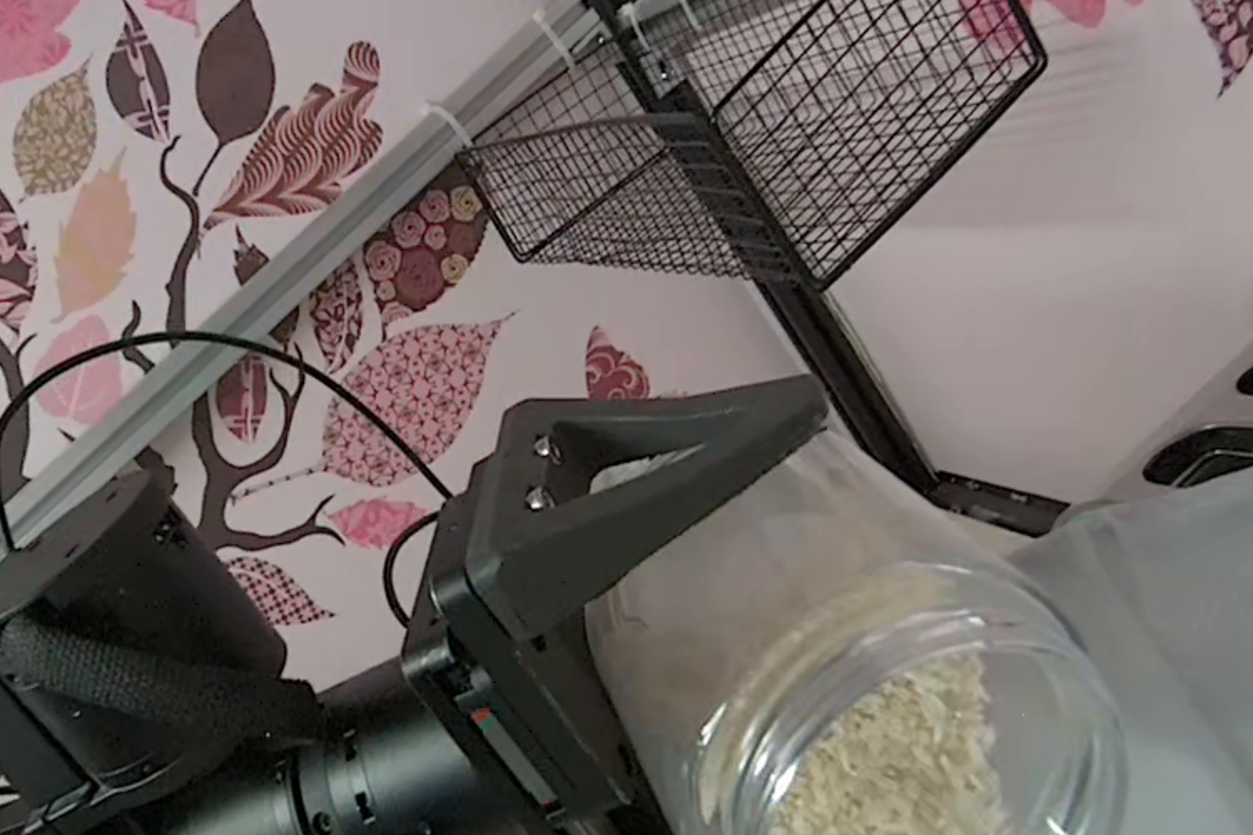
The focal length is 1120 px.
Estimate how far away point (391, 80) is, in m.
0.767
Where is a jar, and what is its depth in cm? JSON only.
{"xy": [872, 727], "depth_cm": 19.8}
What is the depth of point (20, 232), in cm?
70.9
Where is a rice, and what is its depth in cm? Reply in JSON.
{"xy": [894, 830], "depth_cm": 19.9}
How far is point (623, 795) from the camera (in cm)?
24.8
